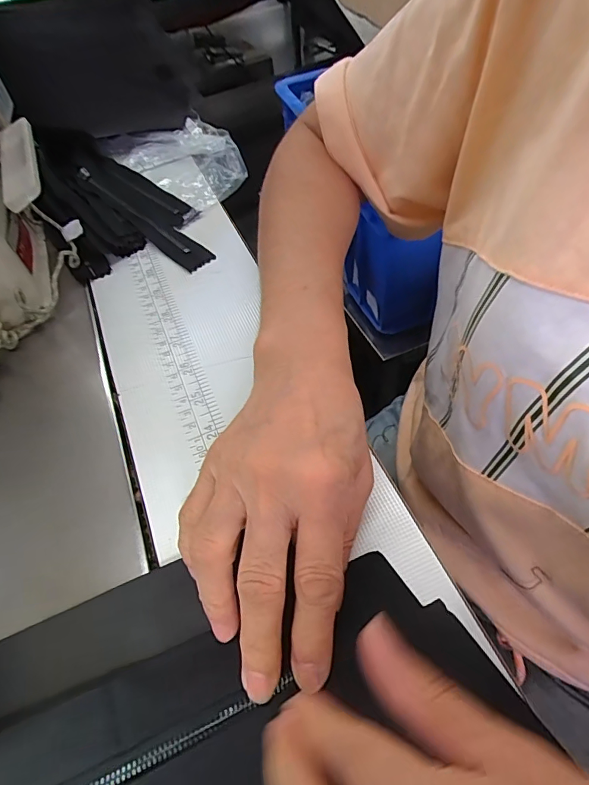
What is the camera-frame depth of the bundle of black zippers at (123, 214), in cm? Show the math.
Edges: (33, 130), (215, 258)
Actual span across the view ≈ 18.4 cm
Apparent span = √((215 - 33)² + (258 - 130)²) = 223 px
Focal length ≈ 450 px
Depth = focal length · actual span / apparent span = 450 · 18.4 / 223 = 37.1 cm
